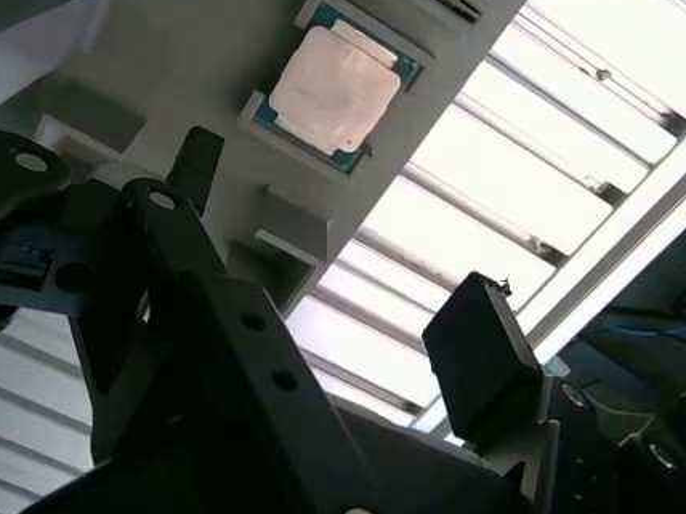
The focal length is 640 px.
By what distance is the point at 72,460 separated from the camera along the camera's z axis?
0.386 metres

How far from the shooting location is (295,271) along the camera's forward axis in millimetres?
284

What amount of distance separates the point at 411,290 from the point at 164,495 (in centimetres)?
27.0

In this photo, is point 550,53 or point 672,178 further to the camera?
point 672,178

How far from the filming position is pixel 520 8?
255mm

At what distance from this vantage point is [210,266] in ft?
0.316

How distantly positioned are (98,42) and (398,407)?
0.822 ft

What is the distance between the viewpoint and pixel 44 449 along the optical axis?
1.250ft

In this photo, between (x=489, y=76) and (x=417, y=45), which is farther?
(x=489, y=76)

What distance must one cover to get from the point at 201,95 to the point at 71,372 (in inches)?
7.27

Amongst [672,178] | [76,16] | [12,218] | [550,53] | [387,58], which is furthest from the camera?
[672,178]

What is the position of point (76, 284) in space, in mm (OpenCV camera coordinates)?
(-43, 4, 100)

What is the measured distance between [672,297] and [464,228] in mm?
1184

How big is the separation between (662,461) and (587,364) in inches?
54.23

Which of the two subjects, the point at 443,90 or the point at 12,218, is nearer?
the point at 12,218

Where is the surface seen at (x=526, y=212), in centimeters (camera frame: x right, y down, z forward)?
(8.7, -2.2, 31.0)

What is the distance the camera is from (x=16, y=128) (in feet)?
0.892

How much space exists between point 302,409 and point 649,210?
284 mm

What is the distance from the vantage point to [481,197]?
0.305 m

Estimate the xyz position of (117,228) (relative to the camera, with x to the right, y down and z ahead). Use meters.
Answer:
(-0.038, -0.005, 0.104)

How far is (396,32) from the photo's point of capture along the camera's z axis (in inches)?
9.78

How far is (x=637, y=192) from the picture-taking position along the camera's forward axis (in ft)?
1.004

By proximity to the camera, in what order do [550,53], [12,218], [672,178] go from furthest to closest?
[672,178], [550,53], [12,218]
